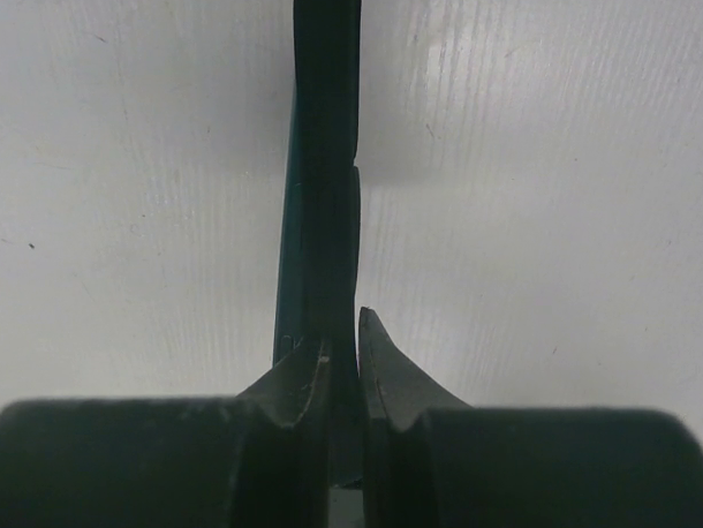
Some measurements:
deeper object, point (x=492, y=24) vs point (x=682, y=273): Point (x=682, y=273)
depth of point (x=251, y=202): 8 in
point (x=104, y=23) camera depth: 6 in
